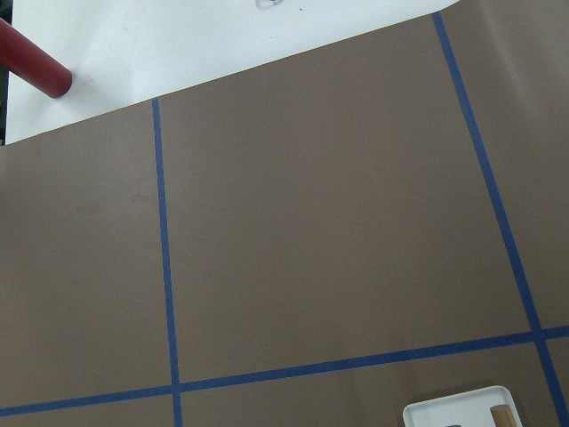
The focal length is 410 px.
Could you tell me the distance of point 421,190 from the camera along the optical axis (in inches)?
18.68

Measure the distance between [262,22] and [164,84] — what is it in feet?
0.656

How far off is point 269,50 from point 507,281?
0.498 metres

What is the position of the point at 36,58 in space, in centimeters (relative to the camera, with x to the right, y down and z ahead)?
(-43.3, -27.5, 71.9)

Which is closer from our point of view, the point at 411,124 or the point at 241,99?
the point at 411,124

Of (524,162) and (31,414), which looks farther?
(31,414)

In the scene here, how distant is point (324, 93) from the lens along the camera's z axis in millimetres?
536

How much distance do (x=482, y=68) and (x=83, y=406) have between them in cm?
64.1

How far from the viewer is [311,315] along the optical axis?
472 millimetres

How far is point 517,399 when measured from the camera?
401 mm

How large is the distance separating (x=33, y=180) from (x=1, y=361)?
26.2cm

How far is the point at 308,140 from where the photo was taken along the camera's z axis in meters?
0.527

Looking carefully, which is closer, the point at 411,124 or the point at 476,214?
the point at 476,214

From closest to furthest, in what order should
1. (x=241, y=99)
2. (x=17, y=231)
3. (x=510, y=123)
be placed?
1. (x=510, y=123)
2. (x=241, y=99)
3. (x=17, y=231)

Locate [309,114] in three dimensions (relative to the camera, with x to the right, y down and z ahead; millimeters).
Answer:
(32, -131, 535)

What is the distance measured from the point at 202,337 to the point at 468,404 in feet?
0.981

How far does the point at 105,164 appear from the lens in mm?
599

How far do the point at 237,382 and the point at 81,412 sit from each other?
0.694ft

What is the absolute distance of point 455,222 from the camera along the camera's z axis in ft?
1.498

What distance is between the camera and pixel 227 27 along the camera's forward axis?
72.2cm

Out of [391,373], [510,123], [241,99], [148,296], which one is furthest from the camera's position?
[241,99]

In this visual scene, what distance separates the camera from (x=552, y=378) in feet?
1.307

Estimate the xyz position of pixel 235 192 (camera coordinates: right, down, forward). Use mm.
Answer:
(-64, -30, 534)
